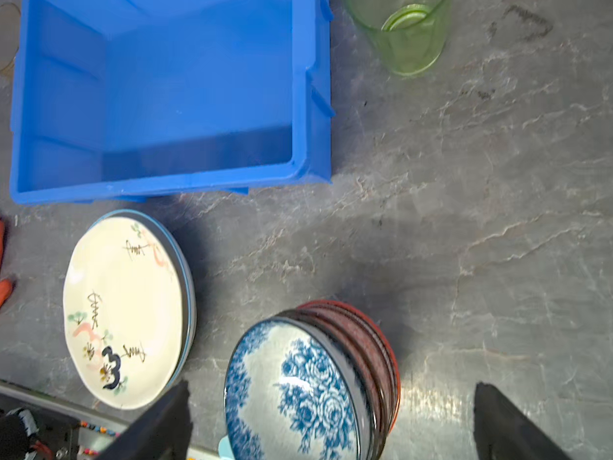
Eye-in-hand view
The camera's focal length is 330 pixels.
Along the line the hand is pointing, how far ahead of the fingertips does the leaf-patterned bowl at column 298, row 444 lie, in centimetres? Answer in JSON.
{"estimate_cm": 8.6}
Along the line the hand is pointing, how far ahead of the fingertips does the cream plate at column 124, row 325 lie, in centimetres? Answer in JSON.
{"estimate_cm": 23.4}
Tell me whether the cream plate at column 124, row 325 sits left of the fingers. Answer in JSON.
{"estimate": true}
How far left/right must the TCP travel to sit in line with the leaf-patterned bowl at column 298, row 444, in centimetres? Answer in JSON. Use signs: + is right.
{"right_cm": -2.2}
